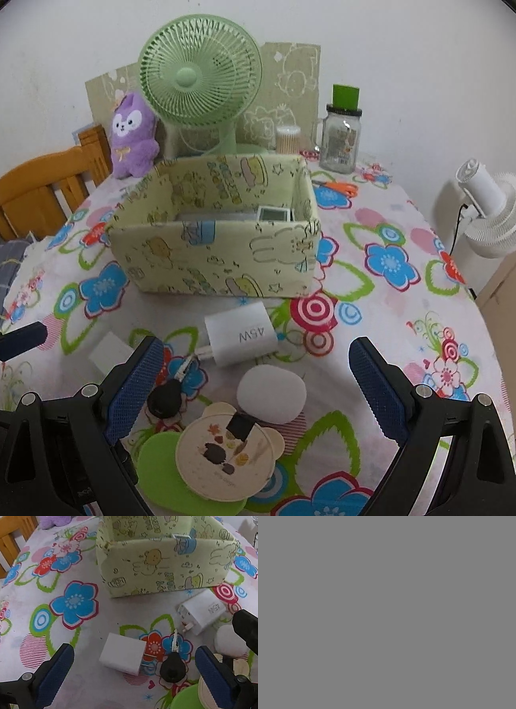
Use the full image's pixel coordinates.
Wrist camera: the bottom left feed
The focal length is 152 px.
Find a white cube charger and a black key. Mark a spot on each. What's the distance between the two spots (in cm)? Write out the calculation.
White cube charger: pixel (122, 658), depth ≈ 15.6 cm
Black key: pixel (172, 668), depth ≈ 16.5 cm
Gap across the image ≈ 6.3 cm
Depth gap = 16.5 - 15.6 = 0.9 cm
Distance = sqrt(gap across the image^2 + depth gap^2) = sqrt(6.3^2 + 0.9^2) = 6.4 cm
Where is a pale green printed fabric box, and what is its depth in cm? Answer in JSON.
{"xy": [164, 568], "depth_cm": 18.4}
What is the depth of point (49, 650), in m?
0.183
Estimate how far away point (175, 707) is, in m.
0.135
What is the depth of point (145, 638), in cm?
19.4
